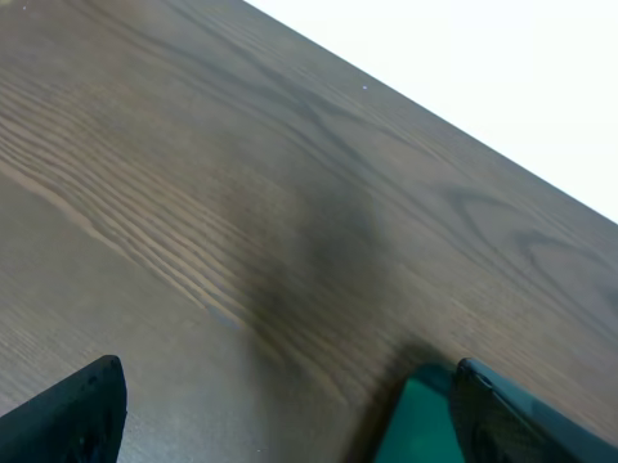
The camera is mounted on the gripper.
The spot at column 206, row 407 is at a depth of 312 mm.
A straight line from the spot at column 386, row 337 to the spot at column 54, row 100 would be 391 mm long.
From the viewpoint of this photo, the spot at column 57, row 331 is 309 mm away.
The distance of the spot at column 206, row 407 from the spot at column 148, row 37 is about 399 mm.
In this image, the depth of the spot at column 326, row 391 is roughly 339 mm.
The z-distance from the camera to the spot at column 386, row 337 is 374 mm.
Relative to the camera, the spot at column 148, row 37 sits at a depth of 465 mm.
